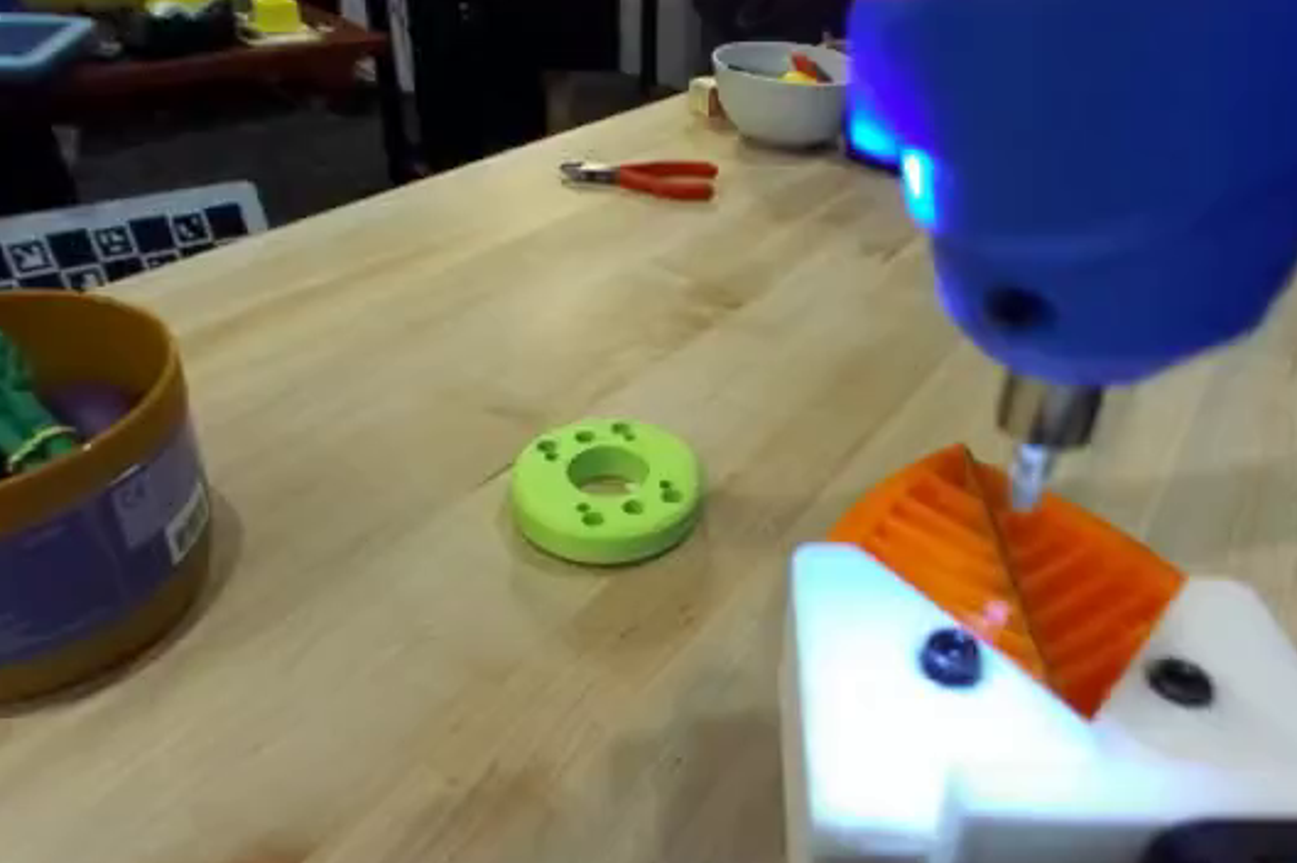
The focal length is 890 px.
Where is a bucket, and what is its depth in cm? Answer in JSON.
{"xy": [84, 518], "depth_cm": 29.0}
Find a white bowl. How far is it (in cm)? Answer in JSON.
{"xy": [783, 89], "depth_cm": 81.6}
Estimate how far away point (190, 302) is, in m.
0.549
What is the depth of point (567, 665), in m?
0.351
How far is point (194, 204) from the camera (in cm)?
143.1
